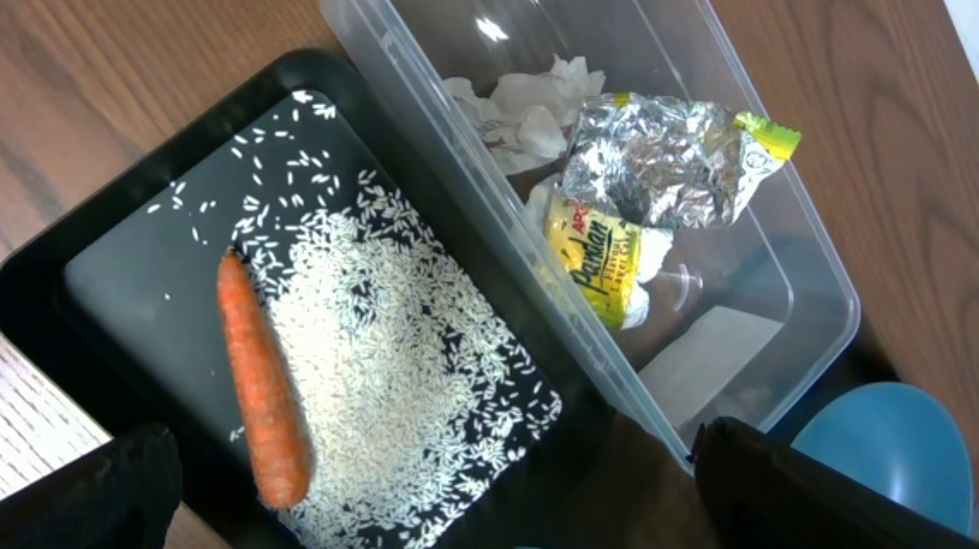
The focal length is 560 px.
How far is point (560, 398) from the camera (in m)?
0.346
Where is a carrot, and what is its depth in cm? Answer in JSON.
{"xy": [263, 383], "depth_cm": 27.3}
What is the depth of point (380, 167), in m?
0.305
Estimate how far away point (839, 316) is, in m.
0.288
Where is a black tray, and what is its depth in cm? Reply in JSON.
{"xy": [129, 395], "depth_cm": 27.3}
